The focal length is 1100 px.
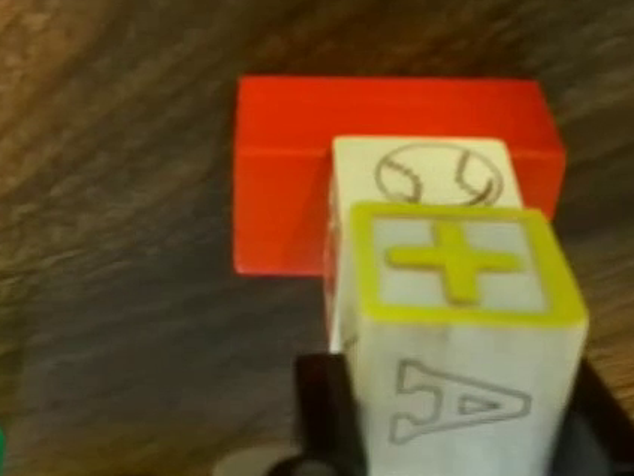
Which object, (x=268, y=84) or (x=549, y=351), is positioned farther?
(x=268, y=84)

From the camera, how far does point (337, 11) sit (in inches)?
8.41

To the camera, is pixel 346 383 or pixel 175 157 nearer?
pixel 346 383

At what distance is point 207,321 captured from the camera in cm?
25.9

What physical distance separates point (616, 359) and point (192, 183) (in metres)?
0.113

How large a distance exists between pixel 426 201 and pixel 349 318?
3.2 centimetres

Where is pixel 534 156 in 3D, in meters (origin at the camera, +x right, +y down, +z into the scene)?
(0.038, -0.014, 0.197)

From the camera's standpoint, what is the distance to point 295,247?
20.8cm

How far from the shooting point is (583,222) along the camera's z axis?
0.806 ft

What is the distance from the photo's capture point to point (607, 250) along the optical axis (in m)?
0.251

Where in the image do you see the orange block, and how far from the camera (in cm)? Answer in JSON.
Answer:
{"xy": [283, 183], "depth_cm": 20.0}

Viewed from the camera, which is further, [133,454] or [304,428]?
[133,454]

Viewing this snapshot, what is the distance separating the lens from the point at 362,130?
0.660ft

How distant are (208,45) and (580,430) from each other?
0.110 m

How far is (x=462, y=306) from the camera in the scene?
14.6 cm

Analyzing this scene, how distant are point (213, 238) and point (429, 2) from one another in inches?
2.78

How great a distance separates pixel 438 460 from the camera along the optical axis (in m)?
0.155

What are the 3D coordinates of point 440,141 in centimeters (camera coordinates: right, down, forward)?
(2.1, -1.6, 19.3)
